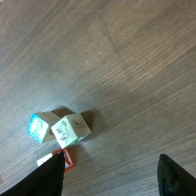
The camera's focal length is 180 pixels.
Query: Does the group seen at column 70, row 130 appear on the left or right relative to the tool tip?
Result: Left, judging by the image.
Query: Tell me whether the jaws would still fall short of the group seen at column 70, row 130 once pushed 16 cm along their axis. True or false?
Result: false
